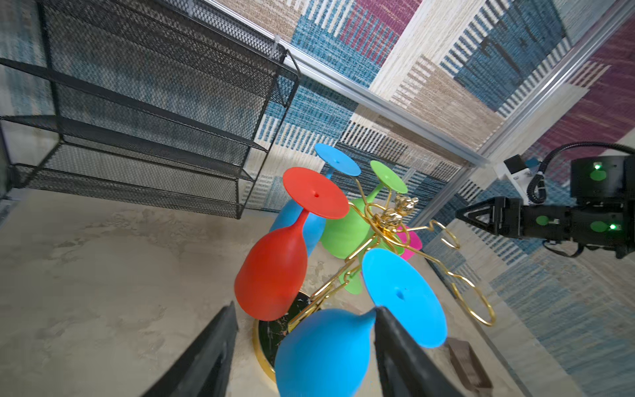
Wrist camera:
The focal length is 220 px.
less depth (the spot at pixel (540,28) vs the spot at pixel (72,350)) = The spot at pixel (72,350)
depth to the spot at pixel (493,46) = 54.9 centimetres
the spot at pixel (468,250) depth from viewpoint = 80.8 centimetres
